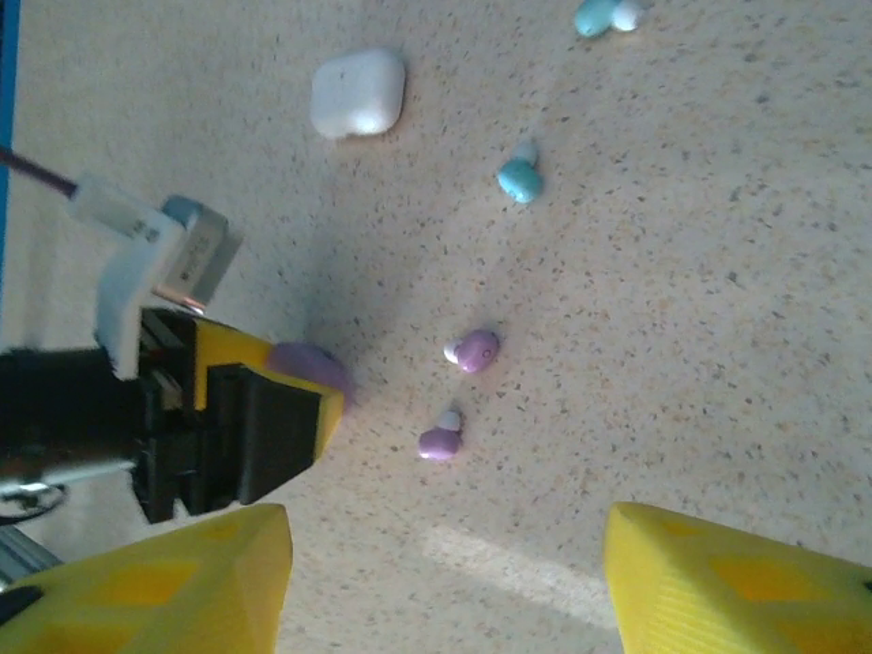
Query: Pick the white case seen at column 357, row 93 as your reference: is the teal earbuds seen at column 521, row 179 to the left or to the right in the frame? Answer in JSON.
Result: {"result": "right"}
Query: Looking at the photo, should the gripper move up or down to increase its distance from the white case seen at column 357, row 93? Answer in JSON.
Result: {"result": "down"}
Query: As the frame is displayed, does the purple earbuds seen at column 439, row 439 sit down or up from the teal earbuds seen at column 521, row 179? Answer in JSON.
Result: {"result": "down"}
